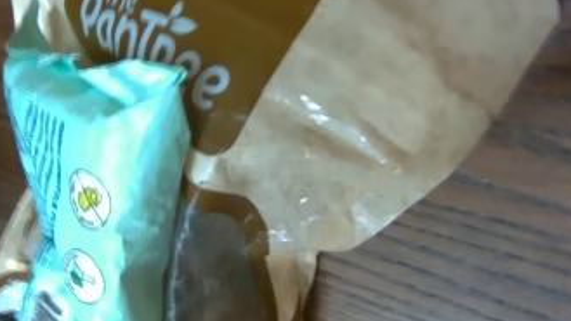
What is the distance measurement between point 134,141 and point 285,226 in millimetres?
50

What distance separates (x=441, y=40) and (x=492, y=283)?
67 mm

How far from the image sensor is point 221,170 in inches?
4.87

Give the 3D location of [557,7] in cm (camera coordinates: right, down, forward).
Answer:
(5.7, -3.2, 12.7)

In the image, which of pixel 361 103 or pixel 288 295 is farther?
pixel 288 295

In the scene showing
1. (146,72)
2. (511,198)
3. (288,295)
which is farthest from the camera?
(288,295)

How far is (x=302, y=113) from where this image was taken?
122mm

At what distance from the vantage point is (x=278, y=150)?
12.4 cm

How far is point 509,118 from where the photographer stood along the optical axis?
0.14 metres

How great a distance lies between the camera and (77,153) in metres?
0.11

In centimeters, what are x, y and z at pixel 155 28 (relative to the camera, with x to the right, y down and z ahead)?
(-3.0, -3.0, 12.9)

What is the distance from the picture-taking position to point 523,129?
13.7cm

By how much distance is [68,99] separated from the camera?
117mm

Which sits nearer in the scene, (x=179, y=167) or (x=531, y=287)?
(x=179, y=167)

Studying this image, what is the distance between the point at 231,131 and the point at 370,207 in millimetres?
39

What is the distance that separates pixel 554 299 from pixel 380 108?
6.8cm

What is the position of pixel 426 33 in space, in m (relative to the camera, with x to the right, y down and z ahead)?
(0.029, -0.026, 0.123)

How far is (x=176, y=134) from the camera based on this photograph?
11.5cm

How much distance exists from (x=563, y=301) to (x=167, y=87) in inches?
4.30

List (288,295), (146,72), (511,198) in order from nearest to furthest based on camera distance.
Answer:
1. (146,72)
2. (511,198)
3. (288,295)

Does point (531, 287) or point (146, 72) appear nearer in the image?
point (146, 72)

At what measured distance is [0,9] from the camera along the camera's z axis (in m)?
0.20
